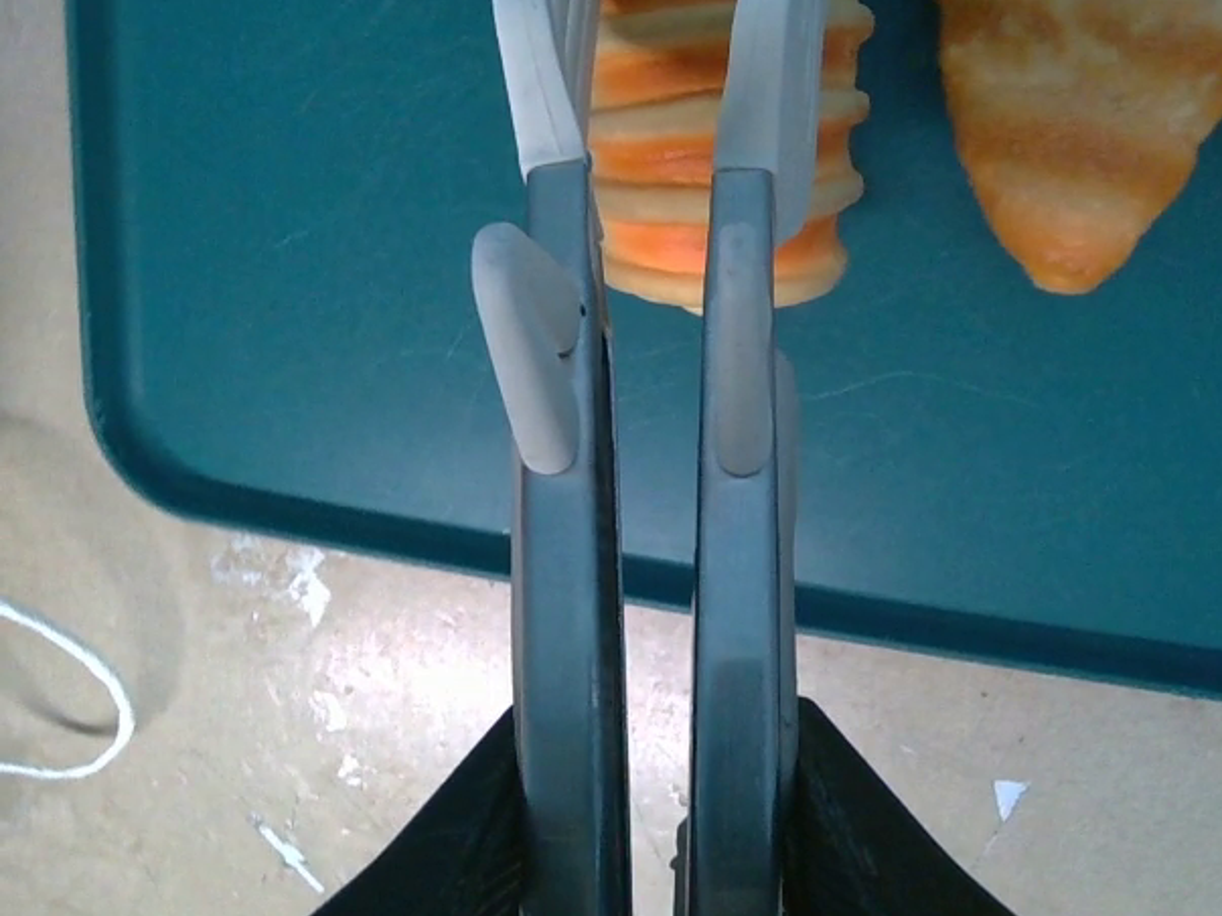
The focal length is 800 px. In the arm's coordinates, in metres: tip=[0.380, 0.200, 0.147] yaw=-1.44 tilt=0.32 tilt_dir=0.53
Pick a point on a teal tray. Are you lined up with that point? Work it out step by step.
Teal tray: pixel (307, 232)
Going straight down, the gripper lands at: (661, 740)
Offset right in the picture ≈ -0.117 m
Offset up in the picture ≈ 0.075 m
Picture right, in the arm's axes = (cos(yaw), sin(yaw)) = (cos(-1.44), sin(-1.44)) = (0.130, -0.991)
Picture up, in the arm's axes = (-sin(yaw), cos(yaw)) = (0.991, 0.130)
Move = offset right × picture right + offset up × picture up = -0.117 × (0.130, -0.991) + 0.075 × (0.991, 0.130) = (0.059, 0.126) m
Target = tip + move = (0.380, 0.200) + (0.059, 0.126) = (0.439, 0.326) m
Length of the move = √(0.059² + 0.126²) = 0.139 m
Lined up (within 0.02 m)? 0.139 ≥ 0.02, so no
